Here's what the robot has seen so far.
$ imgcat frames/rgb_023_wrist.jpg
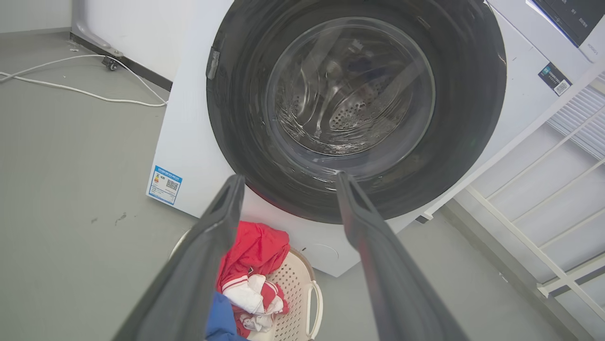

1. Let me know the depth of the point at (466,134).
It's about 0.394 metres away.
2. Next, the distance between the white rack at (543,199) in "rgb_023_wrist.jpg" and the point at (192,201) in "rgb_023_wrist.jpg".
I'd say 2.075 metres.
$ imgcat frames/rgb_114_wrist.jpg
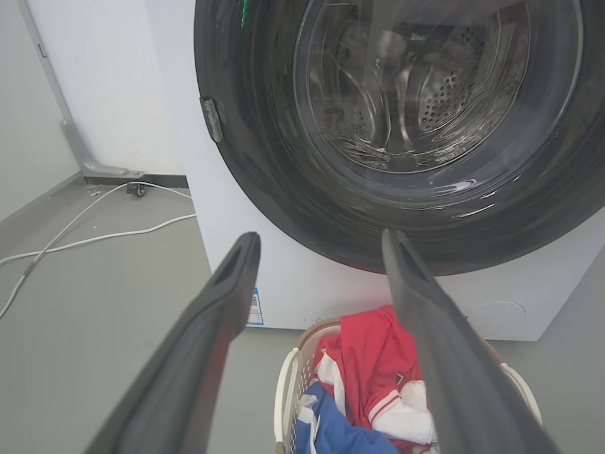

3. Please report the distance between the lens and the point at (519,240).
Somewhere near 0.365 metres.
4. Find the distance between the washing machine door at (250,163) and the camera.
It's roughly 0.374 metres from the lens.
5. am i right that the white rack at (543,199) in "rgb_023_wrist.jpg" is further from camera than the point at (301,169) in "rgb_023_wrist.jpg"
Yes.
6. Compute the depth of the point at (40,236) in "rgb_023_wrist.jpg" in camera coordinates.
Roughly 0.455 metres from the viewpoint.
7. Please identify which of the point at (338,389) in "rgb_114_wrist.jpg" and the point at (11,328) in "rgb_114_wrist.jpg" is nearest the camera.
The nearer one is the point at (338,389) in "rgb_114_wrist.jpg".
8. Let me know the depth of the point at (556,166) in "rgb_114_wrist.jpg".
The depth is 0.322 metres.
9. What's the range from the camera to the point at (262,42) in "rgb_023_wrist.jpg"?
It's roughly 0.370 metres from the lens.
